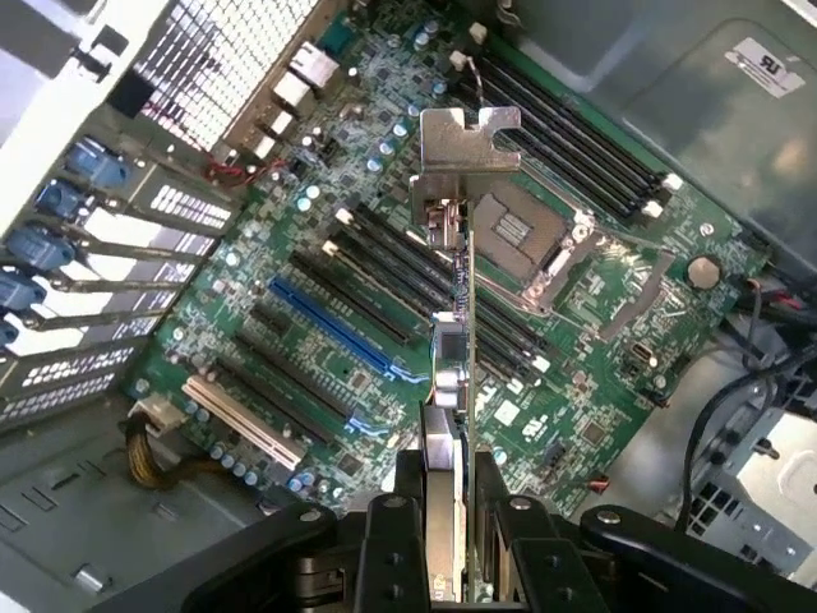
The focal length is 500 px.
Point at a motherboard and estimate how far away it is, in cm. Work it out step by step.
Location: (290, 351)
Edge pixels: (252, 184), (638, 428)
Span in the image = sqrt((638 - 252)^2 + (428 - 184)^2) = 457 px
True span: about 28.9 cm
Depth = focal length * true span / span in the image = 500 * 28.9 / 457 = 31.6 cm
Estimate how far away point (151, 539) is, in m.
0.241
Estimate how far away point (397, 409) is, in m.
0.319
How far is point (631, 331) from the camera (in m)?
0.316
